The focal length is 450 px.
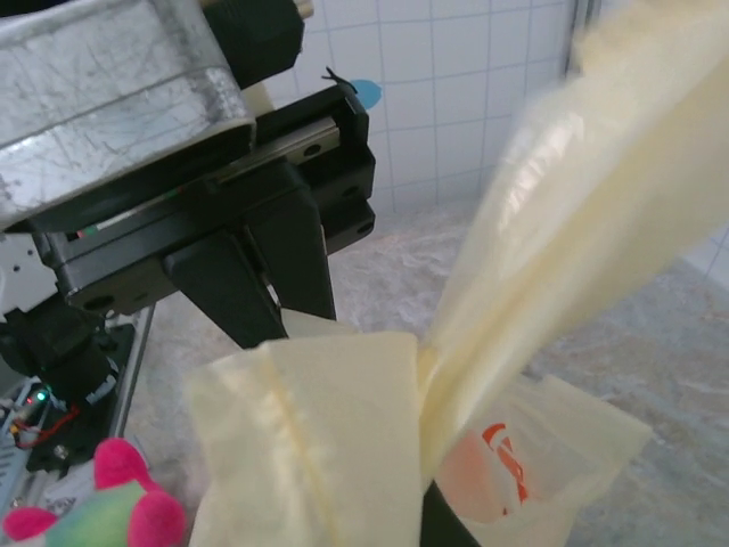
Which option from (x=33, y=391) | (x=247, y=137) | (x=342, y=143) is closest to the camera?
(x=247, y=137)

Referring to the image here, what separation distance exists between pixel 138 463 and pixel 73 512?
53 mm

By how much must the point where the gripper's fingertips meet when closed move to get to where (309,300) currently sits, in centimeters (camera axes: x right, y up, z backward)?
(-2.0, 2.7, -3.7)

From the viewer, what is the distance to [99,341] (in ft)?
1.834

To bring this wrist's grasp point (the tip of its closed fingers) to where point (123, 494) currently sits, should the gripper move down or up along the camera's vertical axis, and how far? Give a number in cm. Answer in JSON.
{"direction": "down", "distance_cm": 14.0}

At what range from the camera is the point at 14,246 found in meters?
0.388

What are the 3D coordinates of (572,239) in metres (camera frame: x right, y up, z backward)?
(0.047, 0.008, -0.102)

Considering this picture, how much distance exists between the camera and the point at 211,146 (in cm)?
8.1

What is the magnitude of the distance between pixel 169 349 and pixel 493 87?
25.39 inches

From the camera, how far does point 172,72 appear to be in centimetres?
6.5

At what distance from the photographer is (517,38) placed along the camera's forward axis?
708mm

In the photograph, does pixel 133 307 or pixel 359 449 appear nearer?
pixel 359 449

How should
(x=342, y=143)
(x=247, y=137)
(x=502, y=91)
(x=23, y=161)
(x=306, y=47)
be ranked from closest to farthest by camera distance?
(x=23, y=161) → (x=247, y=137) → (x=342, y=143) → (x=306, y=47) → (x=502, y=91)

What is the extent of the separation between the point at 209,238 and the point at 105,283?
2.9 centimetres

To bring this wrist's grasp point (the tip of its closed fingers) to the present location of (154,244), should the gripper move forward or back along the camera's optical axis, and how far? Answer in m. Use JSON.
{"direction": "forward", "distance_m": 0.025}

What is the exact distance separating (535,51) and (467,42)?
125 millimetres

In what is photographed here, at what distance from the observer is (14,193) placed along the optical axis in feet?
0.202

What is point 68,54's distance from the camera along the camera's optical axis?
61 millimetres

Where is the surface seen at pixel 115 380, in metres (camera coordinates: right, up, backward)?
(-0.292, -0.122, -0.510)

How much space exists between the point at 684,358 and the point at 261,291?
51.4 cm

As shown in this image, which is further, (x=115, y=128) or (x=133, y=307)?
(x=133, y=307)

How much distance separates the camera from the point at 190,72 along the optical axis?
0.066 metres

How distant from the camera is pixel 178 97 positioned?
0.216 ft

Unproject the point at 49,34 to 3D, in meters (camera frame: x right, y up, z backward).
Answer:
(-0.044, 0.033, -0.060)

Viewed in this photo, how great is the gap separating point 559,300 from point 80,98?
9.6 cm

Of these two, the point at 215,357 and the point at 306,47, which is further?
the point at 306,47

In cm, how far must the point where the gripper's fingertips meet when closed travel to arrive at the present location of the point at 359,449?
2.4
